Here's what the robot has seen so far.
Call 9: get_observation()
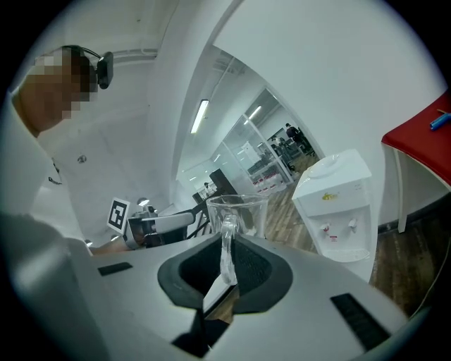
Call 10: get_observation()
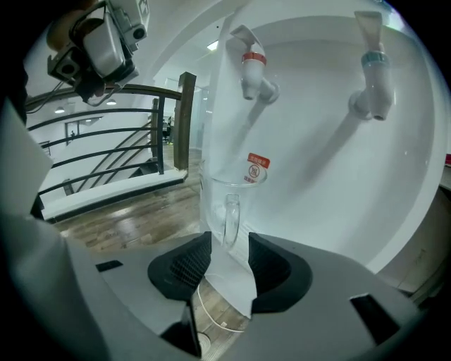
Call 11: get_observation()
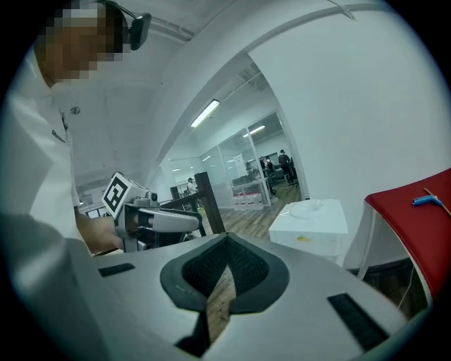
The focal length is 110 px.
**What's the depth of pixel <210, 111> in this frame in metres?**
Approximately 2.42 m.

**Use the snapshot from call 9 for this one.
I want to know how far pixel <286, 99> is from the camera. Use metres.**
Looks like 1.78 m.

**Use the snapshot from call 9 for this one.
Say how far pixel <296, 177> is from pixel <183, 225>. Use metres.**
3.03 m or so.

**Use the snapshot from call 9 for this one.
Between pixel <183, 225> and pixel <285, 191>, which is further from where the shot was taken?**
Pixel <285, 191> is further.

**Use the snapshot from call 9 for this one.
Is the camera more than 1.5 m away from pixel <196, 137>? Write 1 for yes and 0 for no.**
1

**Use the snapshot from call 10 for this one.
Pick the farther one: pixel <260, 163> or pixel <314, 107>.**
pixel <260, 163>

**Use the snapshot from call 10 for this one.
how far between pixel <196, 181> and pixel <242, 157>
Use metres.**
Looks like 1.21 m.

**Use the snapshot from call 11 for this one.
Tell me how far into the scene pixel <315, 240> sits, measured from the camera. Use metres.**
Estimated at 0.28 m.

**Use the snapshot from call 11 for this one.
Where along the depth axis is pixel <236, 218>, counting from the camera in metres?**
Looks like 2.61 m.

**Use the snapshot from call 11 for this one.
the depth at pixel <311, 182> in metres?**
The camera is 0.61 m from pixel <311, 182>.

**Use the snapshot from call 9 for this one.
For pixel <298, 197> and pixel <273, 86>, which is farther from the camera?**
That's pixel <273, 86>.

